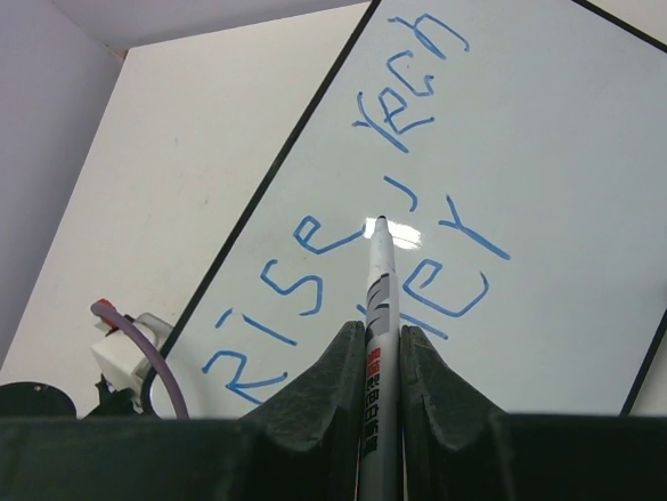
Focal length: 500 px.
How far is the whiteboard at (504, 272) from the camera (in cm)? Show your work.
Real size ≈ 29.6 cm
Edge pixels: (283, 150), (652, 354)
Size in the image = √((652 − 283)² + (354 − 150)²) = 422 px
Distance from the camera = focal length × real size / size in the image = 500 × 29.6 / 422 = 35.1 cm
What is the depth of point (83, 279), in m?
0.676
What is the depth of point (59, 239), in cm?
73.1
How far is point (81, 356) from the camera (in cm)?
62.6
